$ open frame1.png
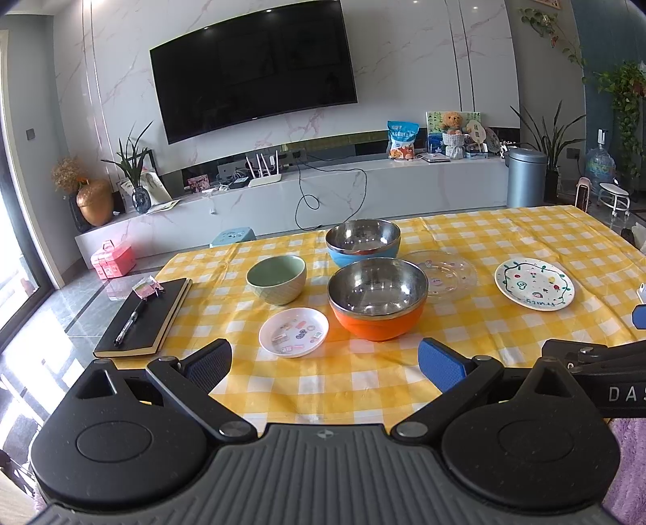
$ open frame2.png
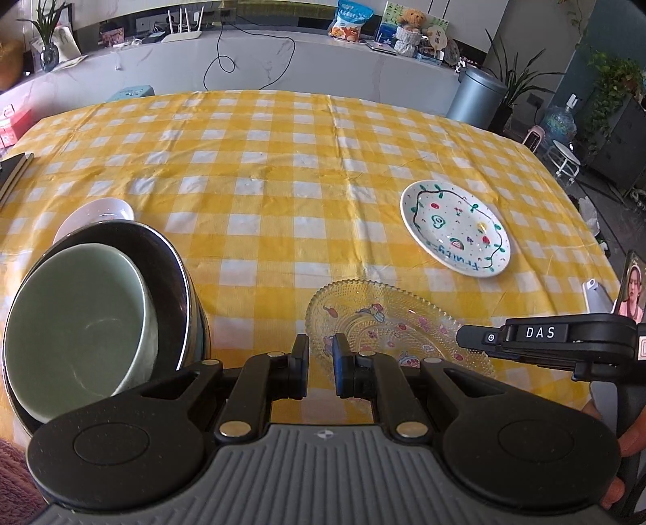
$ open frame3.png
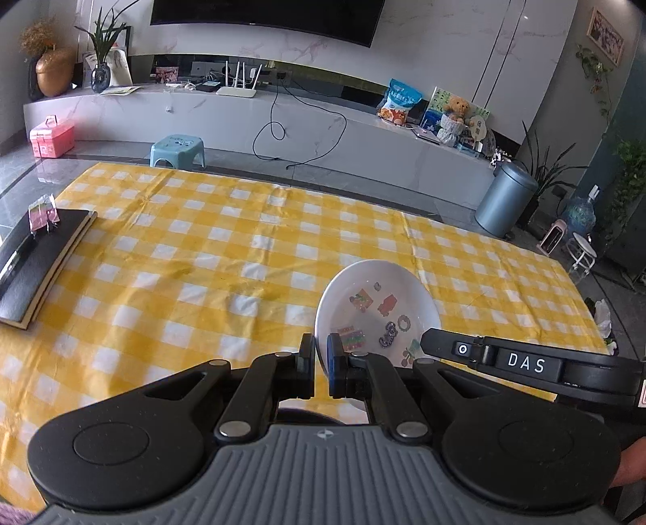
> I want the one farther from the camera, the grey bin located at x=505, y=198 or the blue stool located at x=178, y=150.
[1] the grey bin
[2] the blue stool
1
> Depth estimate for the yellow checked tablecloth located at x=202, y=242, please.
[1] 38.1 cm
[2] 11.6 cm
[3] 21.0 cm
1
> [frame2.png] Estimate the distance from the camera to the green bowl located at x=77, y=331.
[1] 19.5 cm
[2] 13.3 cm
2
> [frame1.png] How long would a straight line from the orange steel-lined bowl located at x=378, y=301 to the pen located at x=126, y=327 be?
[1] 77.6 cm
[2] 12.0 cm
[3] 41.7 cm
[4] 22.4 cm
3
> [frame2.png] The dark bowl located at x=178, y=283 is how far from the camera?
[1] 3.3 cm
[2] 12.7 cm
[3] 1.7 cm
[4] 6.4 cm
2
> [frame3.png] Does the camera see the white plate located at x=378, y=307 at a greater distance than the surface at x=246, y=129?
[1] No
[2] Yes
1
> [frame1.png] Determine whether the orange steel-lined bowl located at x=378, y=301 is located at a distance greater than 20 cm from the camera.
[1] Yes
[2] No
1
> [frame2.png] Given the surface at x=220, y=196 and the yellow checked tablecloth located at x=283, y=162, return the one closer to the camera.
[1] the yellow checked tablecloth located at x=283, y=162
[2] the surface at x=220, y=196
2
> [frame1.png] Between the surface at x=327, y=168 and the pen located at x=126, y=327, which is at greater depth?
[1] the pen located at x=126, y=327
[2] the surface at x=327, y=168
2
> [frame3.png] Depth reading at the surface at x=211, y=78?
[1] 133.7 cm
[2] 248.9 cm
1
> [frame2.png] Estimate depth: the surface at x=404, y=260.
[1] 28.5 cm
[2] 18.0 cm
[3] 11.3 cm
1
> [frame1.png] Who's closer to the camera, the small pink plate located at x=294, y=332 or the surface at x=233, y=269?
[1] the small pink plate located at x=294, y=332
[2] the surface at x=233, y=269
1
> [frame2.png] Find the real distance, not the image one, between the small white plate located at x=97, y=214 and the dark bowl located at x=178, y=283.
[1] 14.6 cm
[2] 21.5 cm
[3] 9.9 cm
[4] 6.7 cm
2
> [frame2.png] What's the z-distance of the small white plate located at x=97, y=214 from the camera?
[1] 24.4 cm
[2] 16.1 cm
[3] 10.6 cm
1
